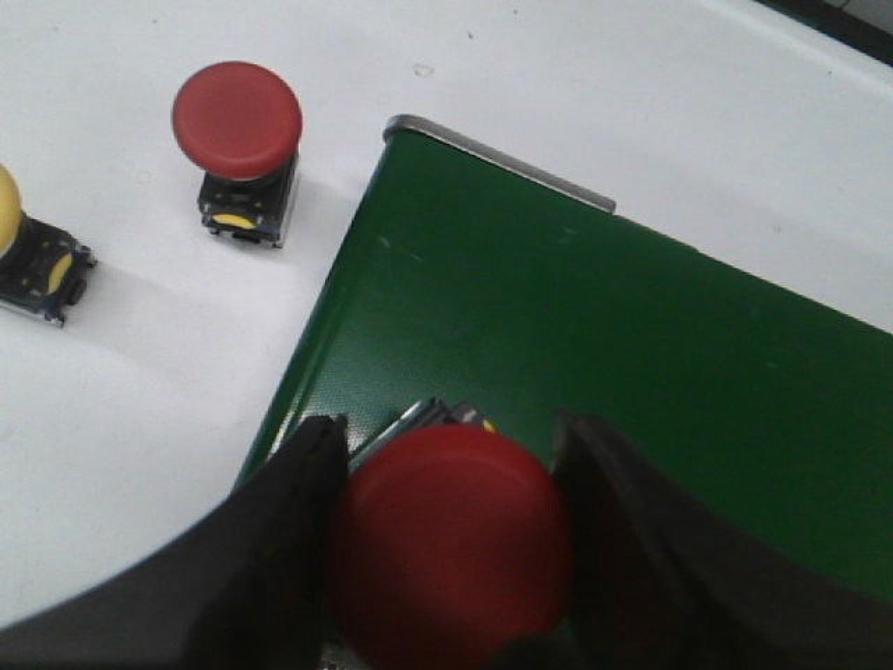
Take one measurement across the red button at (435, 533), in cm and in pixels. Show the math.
Actual size ≈ 3.6 cm
Endpoints: (331, 533), (568, 533)
Size in the image = 568 − 331 = 237 px
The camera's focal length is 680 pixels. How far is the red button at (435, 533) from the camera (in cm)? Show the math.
Depth = focal length × actual size / size in the image = 680 × 3.6 / 237 = 10.3 cm
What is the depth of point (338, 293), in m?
0.211
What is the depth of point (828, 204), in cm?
33.5
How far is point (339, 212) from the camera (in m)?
0.289
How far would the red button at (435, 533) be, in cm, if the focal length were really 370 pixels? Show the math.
Depth = focal length × actual size / size in the image = 370 × 3.6 / 237 = 5.6 cm
